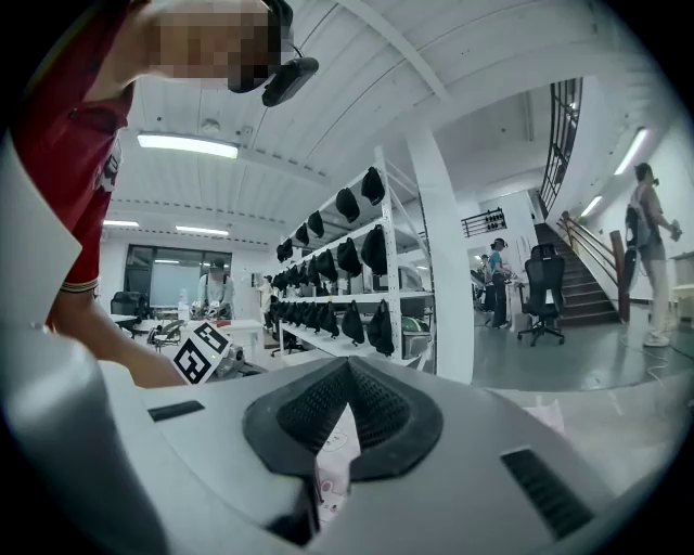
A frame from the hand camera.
closer: pixel 380,279 or pixel 200,237 ... pixel 380,279
Distance (pixel 437,324, pixel 259,197) ... 338 centimeters
z offset pixel 304,155 from pixel 437,324 ... 82 centimeters
camera-to-pixel 322,193 distance ... 276 centimeters
foreground pick, pixel 233,246 vs pixel 259,197 ... pixel 259,197
Euclidean distance pixel 200,237 to pixel 380,279 ... 526 centimeters
estimated 3D distance, pixel 322,193 to pixel 233,246 ... 309 centimeters
